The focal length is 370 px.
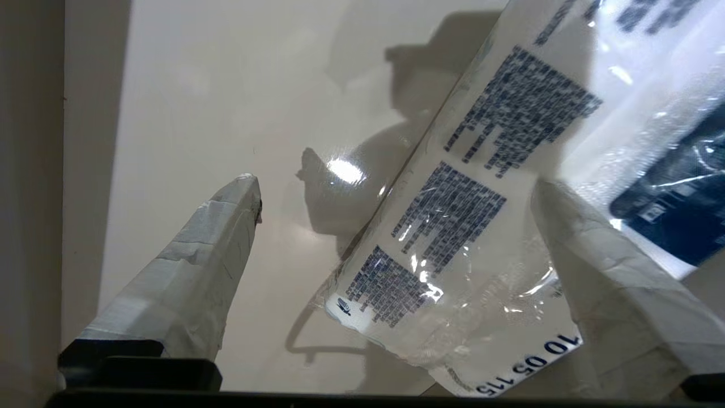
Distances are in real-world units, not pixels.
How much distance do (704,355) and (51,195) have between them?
27.0 cm

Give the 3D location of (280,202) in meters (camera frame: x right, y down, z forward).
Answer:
(-0.042, -0.004, 0.190)

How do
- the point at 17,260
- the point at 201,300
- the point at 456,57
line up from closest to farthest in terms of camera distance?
the point at 201,300
the point at 456,57
the point at 17,260

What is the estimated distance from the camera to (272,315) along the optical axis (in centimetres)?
23.4

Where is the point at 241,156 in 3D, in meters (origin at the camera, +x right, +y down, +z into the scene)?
(-0.059, -0.027, 0.179)

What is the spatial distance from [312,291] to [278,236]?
0.042 meters

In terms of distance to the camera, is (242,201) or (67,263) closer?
(242,201)

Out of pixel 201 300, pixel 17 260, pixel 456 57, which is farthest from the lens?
pixel 17 260

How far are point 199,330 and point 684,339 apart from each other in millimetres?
109

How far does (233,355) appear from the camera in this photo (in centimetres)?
26.5

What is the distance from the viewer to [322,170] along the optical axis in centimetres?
17.6

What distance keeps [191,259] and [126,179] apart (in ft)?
0.429

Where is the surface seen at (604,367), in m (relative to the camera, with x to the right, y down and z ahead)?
(0.064, 0.041, 0.096)

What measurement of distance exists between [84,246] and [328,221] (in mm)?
159

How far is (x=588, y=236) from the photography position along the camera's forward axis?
0.109 meters

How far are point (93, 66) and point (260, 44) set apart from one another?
0.261 feet

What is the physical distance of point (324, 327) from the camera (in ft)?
0.767

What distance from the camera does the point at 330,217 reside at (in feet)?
0.619

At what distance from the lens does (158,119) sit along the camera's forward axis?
6.85 inches

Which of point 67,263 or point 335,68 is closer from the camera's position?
point 335,68

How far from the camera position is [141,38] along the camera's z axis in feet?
0.510

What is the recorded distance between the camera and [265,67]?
0.155 metres

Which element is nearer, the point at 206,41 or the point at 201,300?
the point at 201,300
